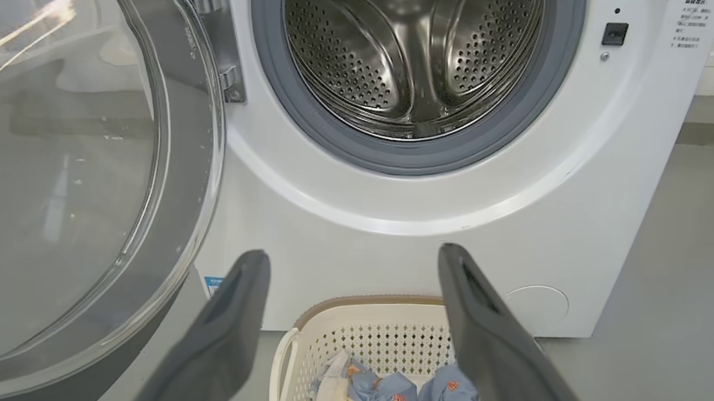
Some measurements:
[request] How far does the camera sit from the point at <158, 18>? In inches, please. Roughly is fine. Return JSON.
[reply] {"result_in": 11}
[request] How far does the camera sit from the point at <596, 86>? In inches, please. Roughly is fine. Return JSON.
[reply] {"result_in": 17}
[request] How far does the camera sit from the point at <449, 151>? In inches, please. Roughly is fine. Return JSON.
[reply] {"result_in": 19}
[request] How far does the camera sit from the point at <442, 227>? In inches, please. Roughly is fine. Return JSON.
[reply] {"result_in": 21}
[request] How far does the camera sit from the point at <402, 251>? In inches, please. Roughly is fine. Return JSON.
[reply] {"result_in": 22}
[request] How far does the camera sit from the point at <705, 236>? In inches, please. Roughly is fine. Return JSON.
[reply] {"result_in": 34}
